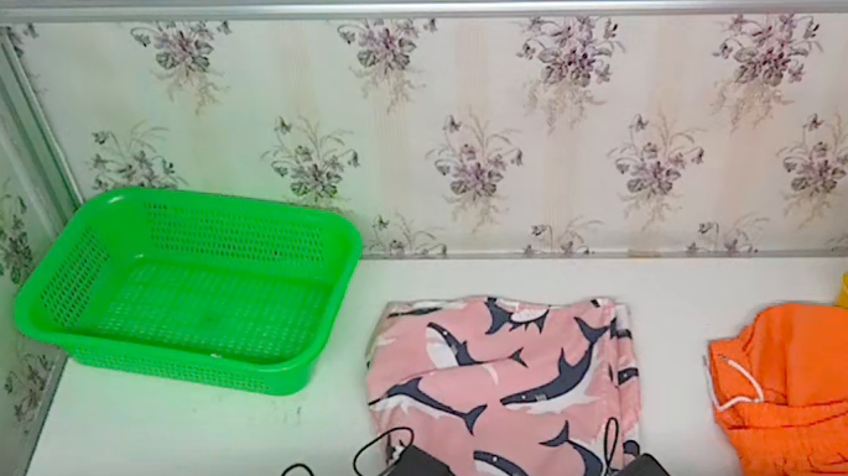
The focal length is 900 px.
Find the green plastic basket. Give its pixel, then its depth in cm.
(216, 291), 118.7 cm
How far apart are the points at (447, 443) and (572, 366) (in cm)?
19.2
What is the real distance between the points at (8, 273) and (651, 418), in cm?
78.7
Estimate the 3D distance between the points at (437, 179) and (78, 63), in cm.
44.5
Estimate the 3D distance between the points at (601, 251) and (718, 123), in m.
0.24
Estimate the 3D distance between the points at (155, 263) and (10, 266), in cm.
18.1
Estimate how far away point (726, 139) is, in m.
1.14
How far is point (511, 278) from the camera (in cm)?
123.2
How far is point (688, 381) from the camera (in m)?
1.10
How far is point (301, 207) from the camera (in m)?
1.21
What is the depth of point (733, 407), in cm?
103.4
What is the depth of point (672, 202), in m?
1.22
